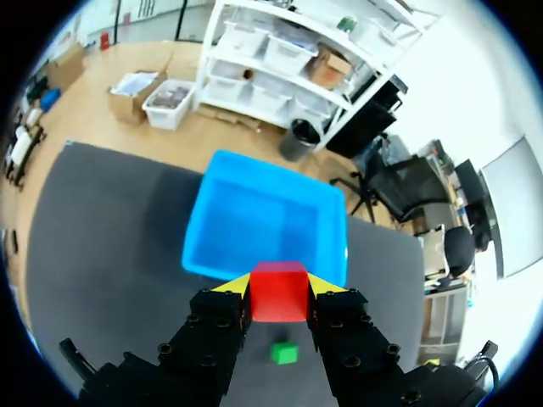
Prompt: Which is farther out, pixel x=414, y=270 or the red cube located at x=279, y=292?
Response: Pixel x=414, y=270.

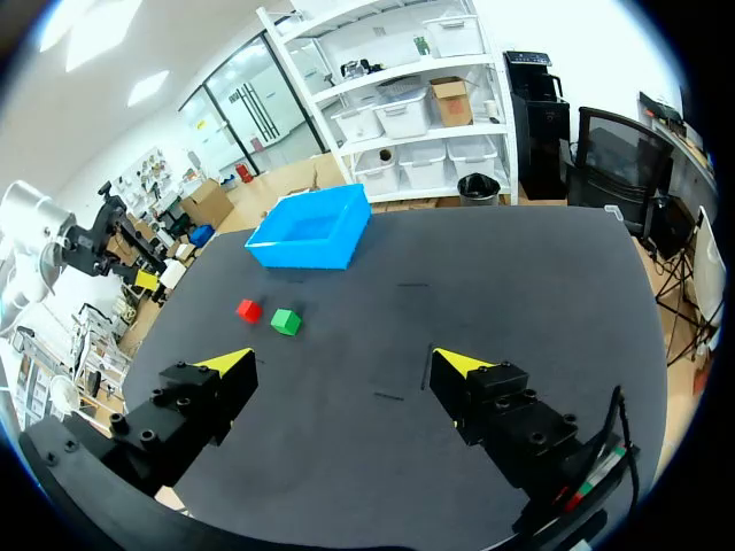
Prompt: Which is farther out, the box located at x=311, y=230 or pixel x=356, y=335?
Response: The box located at x=311, y=230.

